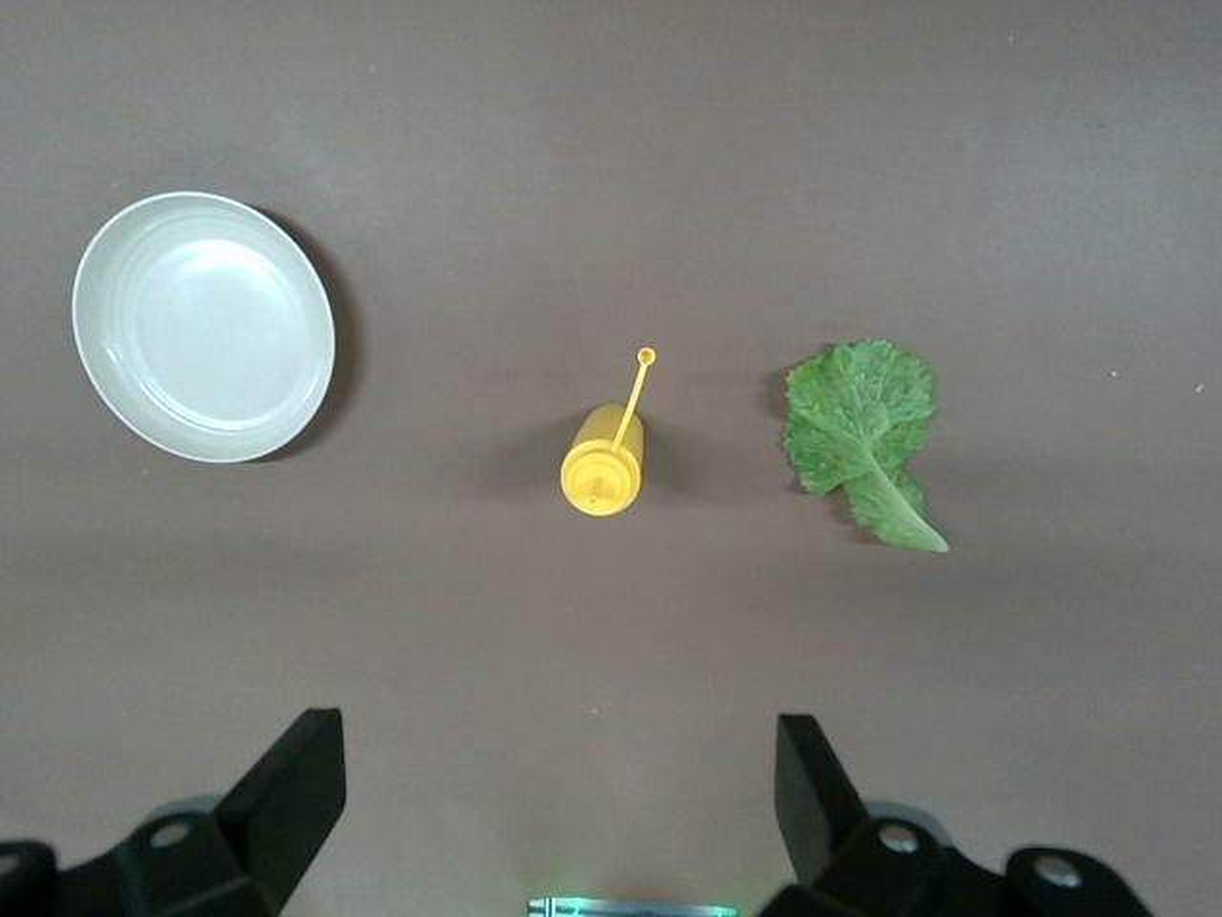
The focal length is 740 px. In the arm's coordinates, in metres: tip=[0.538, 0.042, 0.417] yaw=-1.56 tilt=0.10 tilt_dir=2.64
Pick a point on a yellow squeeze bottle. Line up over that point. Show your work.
Yellow squeeze bottle: pixel (600, 472)
Where the gripper would land: (615, 470)
Offset right in the image ≈ -0.008 m
Offset up in the image ≈ -0.001 m
Image right, in the arm's axes = (cos(yaw), sin(yaw)) = (cos(-1.56), sin(-1.56)) = (0.011, -1.000)
Image up, in the arm's axes = (-sin(yaw), cos(yaw)) = (1.000, 0.011)
Move = offset right × image right + offset up × image up = -0.008 × (0.011, -1.000) + (-0.001) × (1.000, 0.011) = (-0.001, 0.008) m
Target = tip + move = (0.538, 0.042) + (-0.001, 0.008) = (0.537, 0.050) m
Length of the move = √((-0.001)² + 0.008²) = 0.008 m
Lined up before moving (within 0.02 m)? 0.008 < 0.02, so yes
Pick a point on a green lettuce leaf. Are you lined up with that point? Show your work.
Green lettuce leaf: pixel (863, 409)
Where the gripper would land: (615, 470)
Offset right in the image ≈ 0.177 m
Offset up in the image ≈ 0.016 m
Image right, in the arm's axes = (cos(yaw), sin(yaw)) = (cos(-1.56), sin(-1.56)) = (0.011, -1.000)
Image up, in the arm's axes = (-sin(yaw), cos(yaw)) = (1.000, 0.011)
Move = offset right × image right + offset up × image up = 0.177 × (0.011, -1.000) + 0.016 × (1.000, 0.011) = (0.018, -0.177) m
Target = tip + move = (0.538, 0.042) + (0.018, -0.177) = (0.556, -0.135) m
Length of the move = √(0.018² + (-0.177)²) = 0.178 m
Lined up (within 0.02 m)? 0.178 ≥ 0.02, so no
